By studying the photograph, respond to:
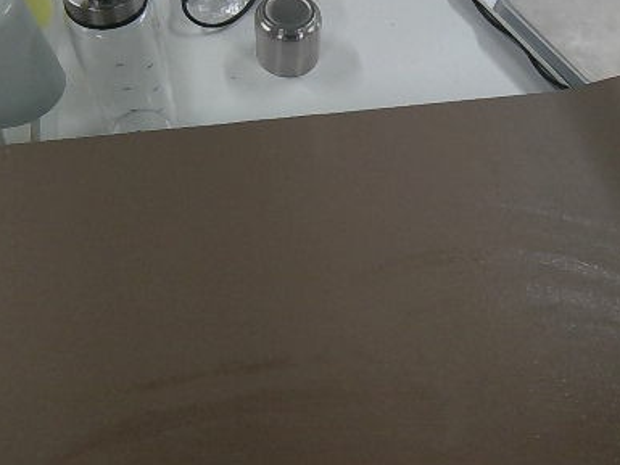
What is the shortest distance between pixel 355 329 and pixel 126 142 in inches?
7.67

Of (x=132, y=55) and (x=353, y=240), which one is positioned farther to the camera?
(x=132, y=55)

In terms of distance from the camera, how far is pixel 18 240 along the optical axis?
46.4cm

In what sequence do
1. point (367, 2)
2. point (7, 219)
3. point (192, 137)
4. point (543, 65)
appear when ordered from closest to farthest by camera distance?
point (7, 219)
point (192, 137)
point (543, 65)
point (367, 2)

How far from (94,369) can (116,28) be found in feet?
0.705

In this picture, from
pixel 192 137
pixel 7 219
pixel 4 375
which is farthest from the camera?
pixel 192 137

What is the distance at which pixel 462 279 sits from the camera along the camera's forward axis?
1.516 ft

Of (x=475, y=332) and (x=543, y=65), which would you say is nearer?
(x=475, y=332)

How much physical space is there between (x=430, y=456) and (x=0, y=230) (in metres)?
0.285

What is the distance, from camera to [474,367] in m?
0.435

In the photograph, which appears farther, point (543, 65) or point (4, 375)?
point (543, 65)

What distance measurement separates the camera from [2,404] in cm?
41.8

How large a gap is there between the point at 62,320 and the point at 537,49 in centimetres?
46.3

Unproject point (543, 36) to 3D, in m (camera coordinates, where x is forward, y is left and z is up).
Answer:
(0.656, -0.210, 0.177)

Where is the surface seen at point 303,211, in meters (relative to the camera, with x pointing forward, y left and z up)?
(0.481, 0.004, 0.013)

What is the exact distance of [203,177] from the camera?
0.490m

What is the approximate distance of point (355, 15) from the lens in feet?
2.317

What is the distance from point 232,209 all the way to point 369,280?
9.8 cm

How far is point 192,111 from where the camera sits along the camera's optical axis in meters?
0.642

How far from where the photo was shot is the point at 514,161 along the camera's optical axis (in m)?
0.506

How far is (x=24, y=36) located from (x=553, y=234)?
1.192ft

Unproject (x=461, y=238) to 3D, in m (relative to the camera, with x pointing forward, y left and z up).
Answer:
(0.476, -0.097, -0.004)

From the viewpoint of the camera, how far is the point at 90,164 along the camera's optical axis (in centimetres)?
49.1
